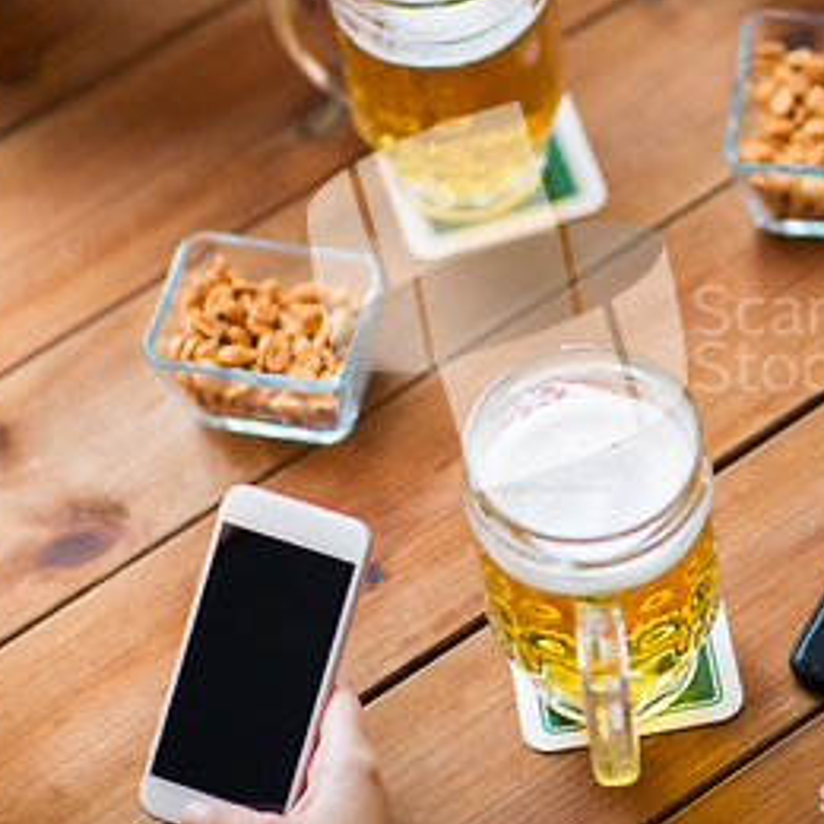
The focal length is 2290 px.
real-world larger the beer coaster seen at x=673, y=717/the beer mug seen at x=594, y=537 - The beer mug
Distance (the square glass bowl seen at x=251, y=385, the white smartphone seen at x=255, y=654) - 13.8 centimeters
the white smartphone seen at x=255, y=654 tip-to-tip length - 13.5 centimeters
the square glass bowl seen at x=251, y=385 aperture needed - 9.6 centimeters
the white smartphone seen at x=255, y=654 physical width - 5.9 centimeters
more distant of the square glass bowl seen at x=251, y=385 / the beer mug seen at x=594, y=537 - The square glass bowl
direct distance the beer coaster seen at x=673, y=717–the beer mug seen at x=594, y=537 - 14.9 centimeters
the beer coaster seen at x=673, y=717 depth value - 92.9 centimeters
